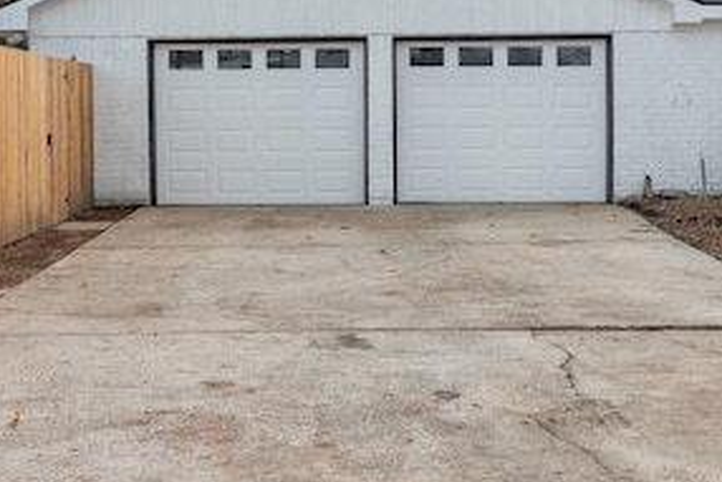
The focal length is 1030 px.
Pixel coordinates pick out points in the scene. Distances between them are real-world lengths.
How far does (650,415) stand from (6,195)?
6.59 m

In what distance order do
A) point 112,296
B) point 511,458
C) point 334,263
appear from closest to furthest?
point 511,458 < point 112,296 < point 334,263

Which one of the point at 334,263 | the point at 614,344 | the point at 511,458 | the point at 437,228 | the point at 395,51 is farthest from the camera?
the point at 395,51

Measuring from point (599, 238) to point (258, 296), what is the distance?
13.2 ft

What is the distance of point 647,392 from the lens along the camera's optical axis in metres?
4.66

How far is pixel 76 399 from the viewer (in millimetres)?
4569

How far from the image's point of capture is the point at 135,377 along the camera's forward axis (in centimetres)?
494

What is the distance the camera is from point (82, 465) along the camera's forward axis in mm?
3733

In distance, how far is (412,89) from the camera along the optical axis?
1254cm

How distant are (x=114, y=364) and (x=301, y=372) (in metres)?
0.95

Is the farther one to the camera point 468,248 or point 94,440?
point 468,248

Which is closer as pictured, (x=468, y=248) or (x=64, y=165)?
(x=468, y=248)

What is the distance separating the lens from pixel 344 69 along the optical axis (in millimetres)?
12539

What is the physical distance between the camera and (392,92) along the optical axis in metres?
12.5

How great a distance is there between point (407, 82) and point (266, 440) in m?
8.98

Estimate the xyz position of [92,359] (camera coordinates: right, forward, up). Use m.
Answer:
(-1.36, 5.29, -0.59)

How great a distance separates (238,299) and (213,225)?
4014mm

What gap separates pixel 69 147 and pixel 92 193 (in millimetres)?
1217

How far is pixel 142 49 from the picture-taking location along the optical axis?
40.8 ft

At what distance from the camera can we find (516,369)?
507 centimetres

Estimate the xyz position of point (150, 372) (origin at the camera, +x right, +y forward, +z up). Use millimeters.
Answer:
(-1013, 5031, -624)

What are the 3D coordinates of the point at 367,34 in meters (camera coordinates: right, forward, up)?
(0.08, 12.35, 2.51)

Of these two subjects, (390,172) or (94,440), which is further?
(390,172)
